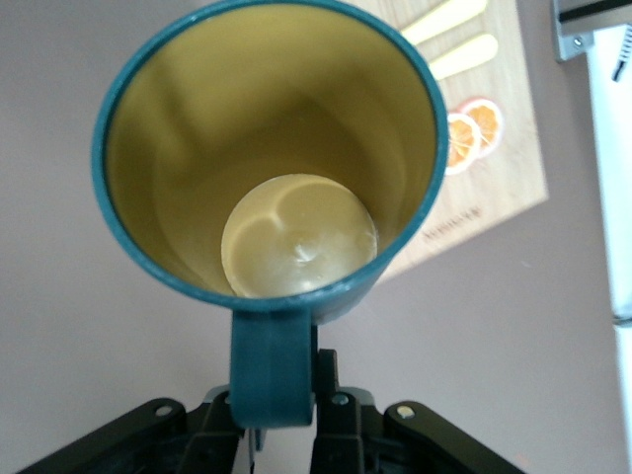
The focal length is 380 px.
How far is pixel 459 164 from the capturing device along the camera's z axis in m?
0.389

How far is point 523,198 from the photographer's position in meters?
0.433

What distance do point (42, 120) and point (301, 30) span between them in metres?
0.295

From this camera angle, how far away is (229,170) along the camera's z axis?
0.518 feet

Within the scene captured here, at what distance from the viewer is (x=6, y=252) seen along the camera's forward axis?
32.7cm

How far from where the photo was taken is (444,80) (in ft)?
1.173

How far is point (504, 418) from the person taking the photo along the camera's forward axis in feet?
1.840

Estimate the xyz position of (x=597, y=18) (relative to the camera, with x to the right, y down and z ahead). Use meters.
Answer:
(0.249, -0.199, 0.340)

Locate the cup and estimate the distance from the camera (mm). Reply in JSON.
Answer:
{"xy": [276, 149], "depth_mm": 162}

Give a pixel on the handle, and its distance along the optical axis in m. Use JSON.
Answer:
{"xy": [273, 369], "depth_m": 0.095}

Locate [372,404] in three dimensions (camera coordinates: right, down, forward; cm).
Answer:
(1.8, 5.5, 12.9)

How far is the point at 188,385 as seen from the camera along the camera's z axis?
0.413 m

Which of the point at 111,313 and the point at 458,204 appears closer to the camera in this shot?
the point at 111,313

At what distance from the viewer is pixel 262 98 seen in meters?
0.132

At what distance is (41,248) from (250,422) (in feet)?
1.087

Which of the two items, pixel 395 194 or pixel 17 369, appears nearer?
pixel 395 194

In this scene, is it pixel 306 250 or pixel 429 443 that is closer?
pixel 429 443

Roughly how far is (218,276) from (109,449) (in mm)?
75
